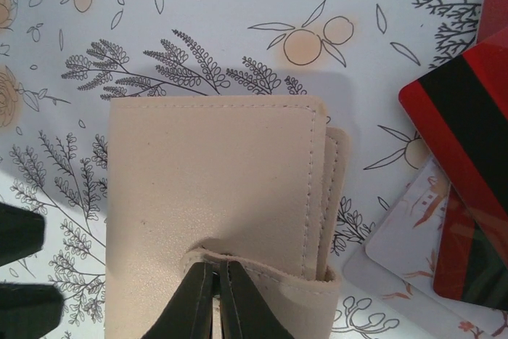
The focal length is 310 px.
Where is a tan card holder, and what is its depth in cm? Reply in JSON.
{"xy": [227, 164], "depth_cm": 9.2}
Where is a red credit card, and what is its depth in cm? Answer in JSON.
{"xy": [462, 101], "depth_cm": 8.0}
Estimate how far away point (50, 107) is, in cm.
13.4
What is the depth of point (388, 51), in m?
0.09
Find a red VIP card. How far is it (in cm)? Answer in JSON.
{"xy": [501, 12], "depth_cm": 7.7}
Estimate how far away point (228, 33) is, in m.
0.10
